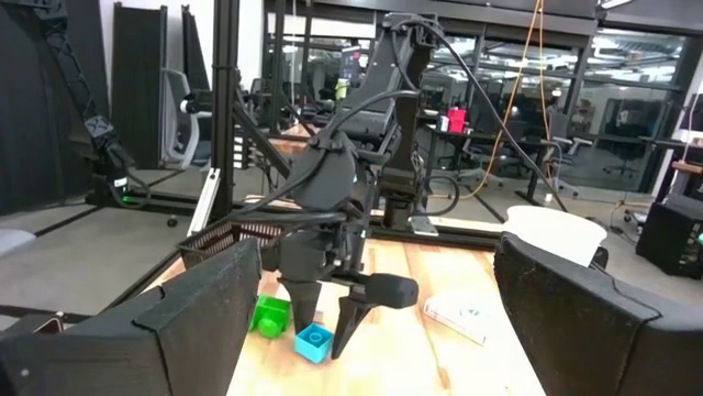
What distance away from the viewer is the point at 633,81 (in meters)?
4.252

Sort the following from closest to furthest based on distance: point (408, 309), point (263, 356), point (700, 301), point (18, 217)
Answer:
point (263, 356), point (408, 309), point (700, 301), point (18, 217)

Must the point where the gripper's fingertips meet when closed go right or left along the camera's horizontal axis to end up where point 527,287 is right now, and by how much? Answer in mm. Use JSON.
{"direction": "right", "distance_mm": 33}

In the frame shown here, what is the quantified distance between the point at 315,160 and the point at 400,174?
1.198ft

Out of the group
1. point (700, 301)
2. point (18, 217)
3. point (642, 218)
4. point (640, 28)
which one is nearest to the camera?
point (700, 301)

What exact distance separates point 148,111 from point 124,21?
82.8 centimetres

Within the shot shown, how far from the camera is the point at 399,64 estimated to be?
0.449m

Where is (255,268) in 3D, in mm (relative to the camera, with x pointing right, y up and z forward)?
(-26, -21, 100)

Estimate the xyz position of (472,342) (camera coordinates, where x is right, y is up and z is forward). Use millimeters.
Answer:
(155, -185, 444)

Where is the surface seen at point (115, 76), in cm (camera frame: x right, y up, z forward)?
(-220.4, 111.0, 333.5)

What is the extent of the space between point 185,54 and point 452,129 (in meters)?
2.754

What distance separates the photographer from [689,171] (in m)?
2.925

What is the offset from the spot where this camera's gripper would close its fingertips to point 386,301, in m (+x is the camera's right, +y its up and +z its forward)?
(0.025, -0.086, 0.236)

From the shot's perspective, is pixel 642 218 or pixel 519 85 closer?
pixel 642 218

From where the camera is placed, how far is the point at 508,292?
96 millimetres

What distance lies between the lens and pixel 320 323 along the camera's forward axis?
44.6cm

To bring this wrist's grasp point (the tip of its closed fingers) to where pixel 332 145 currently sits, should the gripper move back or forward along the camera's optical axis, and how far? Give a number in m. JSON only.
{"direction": "forward", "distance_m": 0.215}

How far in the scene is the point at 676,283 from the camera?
250.6 centimetres

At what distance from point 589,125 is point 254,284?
5395 mm

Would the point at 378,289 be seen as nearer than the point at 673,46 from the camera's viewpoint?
Yes

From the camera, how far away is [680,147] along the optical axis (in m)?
3.198

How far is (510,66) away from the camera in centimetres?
419.4

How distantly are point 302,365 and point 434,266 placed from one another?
1.083 feet

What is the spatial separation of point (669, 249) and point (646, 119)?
246.9 centimetres

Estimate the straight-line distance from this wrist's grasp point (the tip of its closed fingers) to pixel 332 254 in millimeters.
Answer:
230

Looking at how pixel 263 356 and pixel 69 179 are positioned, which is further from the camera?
pixel 69 179

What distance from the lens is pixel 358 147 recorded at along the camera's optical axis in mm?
385
